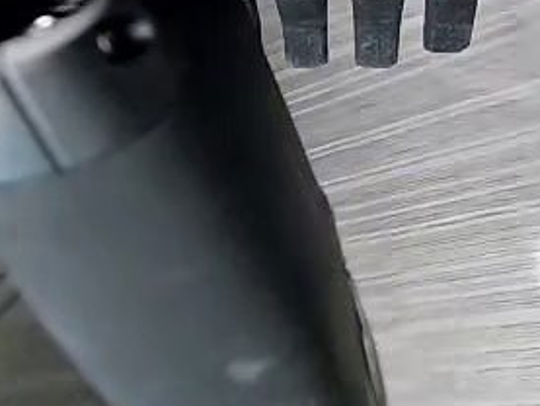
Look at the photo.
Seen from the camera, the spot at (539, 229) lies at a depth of 55.7 centimetres.
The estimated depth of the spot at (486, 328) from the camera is 60.1 centimetres.
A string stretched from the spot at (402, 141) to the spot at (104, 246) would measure 60.2 centimetres.
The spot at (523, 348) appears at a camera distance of 58.0 centimetres.
